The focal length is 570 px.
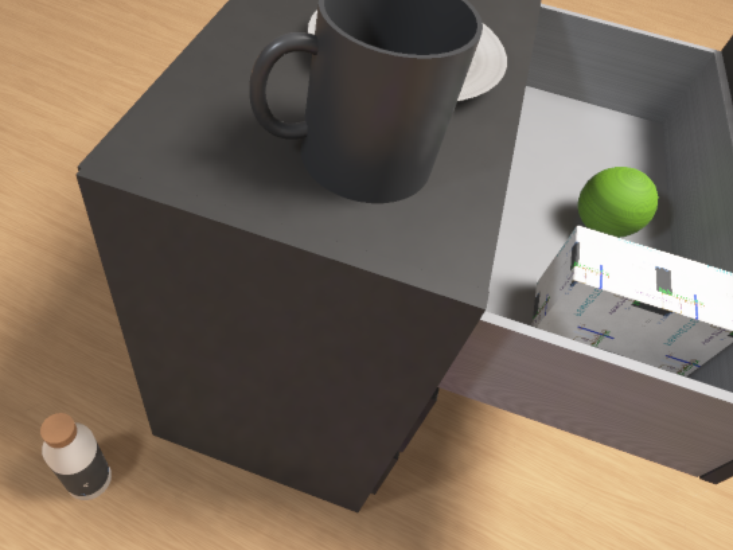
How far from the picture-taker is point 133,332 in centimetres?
47.2

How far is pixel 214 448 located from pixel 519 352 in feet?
1.282

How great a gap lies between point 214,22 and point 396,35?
0.182 meters

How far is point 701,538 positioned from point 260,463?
53.6 centimetres

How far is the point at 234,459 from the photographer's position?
0.635 meters

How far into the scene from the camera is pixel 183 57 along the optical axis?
1.420 feet

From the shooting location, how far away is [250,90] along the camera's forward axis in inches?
12.97

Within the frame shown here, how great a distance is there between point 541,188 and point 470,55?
1.079 ft

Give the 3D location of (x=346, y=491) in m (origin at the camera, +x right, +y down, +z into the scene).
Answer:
(-0.023, 0.235, 0.609)

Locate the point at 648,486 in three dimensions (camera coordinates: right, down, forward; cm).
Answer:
(35.0, 26.6, 74.6)

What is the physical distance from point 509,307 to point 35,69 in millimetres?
1006

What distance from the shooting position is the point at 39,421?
637 mm

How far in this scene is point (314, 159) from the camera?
364 mm

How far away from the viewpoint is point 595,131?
70.1 cm

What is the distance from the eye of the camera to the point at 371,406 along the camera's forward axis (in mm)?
453

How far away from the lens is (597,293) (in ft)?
1.448

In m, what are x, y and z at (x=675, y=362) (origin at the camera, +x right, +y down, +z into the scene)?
(0.241, 0.070, 0.475)
